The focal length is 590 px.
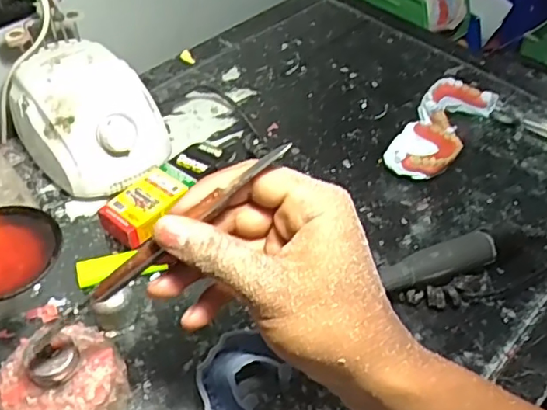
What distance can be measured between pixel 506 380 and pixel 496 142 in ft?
0.833

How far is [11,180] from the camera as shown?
0.505 metres

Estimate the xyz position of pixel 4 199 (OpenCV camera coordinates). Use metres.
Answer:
(-0.223, -0.004, 0.485)

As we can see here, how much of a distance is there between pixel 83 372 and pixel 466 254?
285 mm

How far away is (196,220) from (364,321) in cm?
9.8

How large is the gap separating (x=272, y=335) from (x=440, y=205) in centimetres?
28.2

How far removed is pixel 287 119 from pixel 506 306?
0.270 metres

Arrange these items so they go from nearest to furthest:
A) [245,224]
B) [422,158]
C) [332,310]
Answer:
[332,310] → [245,224] → [422,158]

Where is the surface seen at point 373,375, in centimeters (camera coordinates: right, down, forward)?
(4.8, 8.2, 28.3)

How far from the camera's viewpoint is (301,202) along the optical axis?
0.298 metres

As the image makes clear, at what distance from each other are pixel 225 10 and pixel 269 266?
20.20 inches

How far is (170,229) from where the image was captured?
0.291 m

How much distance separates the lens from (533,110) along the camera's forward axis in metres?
0.609

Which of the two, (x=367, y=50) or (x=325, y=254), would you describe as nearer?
(x=325, y=254)

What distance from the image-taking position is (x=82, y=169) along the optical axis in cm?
48.4

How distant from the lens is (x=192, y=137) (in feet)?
1.858

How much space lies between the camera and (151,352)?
1.355ft

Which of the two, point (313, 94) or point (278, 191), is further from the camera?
point (313, 94)

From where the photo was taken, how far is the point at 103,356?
0.357 metres

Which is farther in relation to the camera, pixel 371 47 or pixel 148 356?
pixel 371 47

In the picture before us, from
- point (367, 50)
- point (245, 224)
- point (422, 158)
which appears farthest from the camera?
point (367, 50)

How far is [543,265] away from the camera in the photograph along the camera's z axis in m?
0.476

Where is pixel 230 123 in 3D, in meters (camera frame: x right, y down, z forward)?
(-0.043, -0.081, 0.583)
